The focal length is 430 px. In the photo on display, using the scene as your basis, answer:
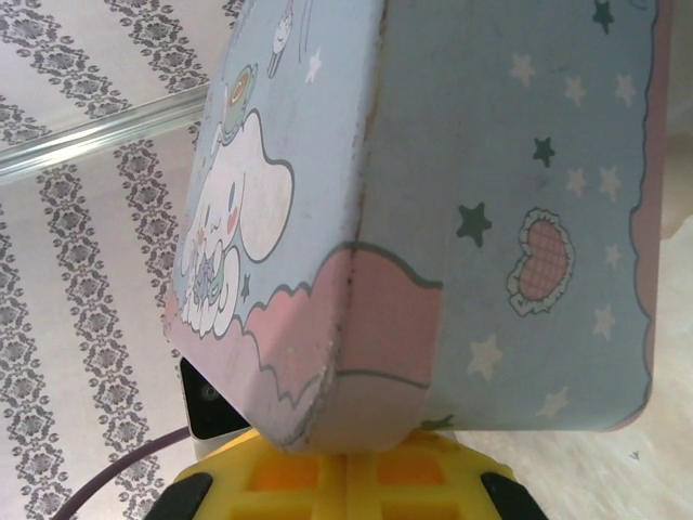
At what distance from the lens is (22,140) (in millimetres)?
686

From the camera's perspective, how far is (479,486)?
6.0cm

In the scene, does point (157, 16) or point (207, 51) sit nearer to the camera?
point (157, 16)

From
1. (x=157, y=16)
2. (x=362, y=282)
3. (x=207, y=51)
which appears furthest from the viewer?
(x=207, y=51)

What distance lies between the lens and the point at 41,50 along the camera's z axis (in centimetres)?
54.7

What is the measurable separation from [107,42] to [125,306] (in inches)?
15.27

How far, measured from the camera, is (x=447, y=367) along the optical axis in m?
0.065

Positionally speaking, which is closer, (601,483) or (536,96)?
(536,96)

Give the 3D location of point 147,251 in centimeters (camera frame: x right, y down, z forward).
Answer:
(-33.0, -2.1, 70.4)

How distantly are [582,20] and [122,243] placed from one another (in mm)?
756

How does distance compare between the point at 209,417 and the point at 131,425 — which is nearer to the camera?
the point at 209,417

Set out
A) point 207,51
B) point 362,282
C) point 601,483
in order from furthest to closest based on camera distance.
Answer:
point 207,51
point 601,483
point 362,282

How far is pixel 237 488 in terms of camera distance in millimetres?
61

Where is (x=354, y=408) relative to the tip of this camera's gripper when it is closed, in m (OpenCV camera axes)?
(0.000, -0.015, -0.034)

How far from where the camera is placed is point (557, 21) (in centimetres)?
7.0

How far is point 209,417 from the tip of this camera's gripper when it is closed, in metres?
0.119

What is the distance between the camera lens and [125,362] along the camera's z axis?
26.52 inches

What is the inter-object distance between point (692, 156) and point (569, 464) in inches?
8.44

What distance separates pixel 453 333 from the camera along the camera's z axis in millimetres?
64

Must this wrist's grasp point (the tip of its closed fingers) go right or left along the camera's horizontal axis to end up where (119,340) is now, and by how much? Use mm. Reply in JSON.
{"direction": "left", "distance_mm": 365}

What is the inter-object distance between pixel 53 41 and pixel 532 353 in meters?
0.691

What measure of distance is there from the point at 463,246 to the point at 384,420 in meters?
0.028

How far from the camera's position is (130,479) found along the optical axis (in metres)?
0.645

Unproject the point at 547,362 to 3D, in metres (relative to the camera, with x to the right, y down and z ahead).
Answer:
(0.034, 0.017, 0.072)

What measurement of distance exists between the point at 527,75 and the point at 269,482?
79mm

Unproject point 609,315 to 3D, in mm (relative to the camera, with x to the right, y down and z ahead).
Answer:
(47, 9, 75)

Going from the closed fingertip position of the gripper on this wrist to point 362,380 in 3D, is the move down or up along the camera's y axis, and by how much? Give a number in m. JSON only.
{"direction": "up", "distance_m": 0.019}
